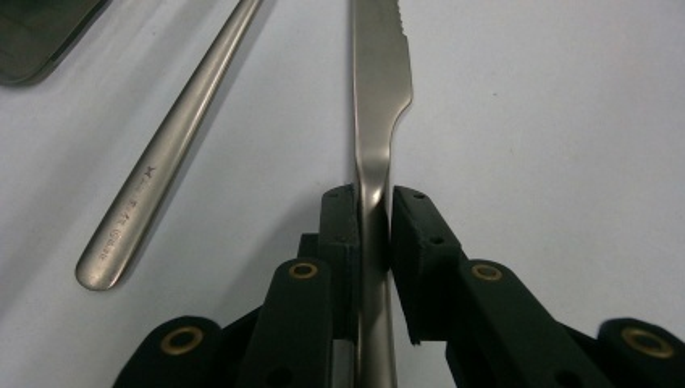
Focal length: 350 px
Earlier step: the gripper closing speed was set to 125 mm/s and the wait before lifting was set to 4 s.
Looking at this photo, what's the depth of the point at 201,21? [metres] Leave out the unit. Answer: 0.119
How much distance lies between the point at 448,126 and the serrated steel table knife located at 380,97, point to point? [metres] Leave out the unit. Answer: 0.026
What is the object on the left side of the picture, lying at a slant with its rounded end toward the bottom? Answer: A metal utensil handle
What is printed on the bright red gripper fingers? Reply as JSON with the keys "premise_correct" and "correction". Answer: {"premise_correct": false, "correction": "The gripper fingers are black or very dark, not bright red, and no printing can be seen on them."}
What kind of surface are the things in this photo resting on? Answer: They are resting on a plain white or pale grey surface.
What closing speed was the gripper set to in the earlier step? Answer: The gripper closing speed was set to 125 mm/s.
